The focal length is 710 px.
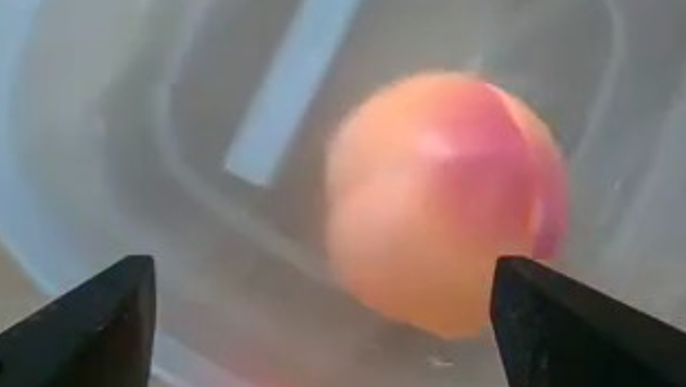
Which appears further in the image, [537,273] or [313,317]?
[313,317]

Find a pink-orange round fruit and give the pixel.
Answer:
[447,196]

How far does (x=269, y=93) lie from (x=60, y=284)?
0.072m

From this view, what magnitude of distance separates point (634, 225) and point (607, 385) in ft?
0.416

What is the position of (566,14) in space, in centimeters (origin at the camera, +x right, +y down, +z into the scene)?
(5.8, -4.7, 19.2)

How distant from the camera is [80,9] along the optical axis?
0.175 meters

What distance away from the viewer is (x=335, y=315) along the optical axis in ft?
0.613

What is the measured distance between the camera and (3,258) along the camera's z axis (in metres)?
0.174

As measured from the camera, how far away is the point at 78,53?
175 mm

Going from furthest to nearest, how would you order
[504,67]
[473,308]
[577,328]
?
[504,67]
[473,308]
[577,328]

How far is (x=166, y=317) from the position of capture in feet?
0.592

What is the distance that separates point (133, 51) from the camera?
177 mm

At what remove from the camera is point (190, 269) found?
0.593ft

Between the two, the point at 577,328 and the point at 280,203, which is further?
the point at 280,203

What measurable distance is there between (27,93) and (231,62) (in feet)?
0.173

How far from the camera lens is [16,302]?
6.88 inches

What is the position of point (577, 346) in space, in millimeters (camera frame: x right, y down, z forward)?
(27, 18, 86)

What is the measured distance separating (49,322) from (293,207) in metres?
0.109

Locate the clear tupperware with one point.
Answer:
(71, 9)
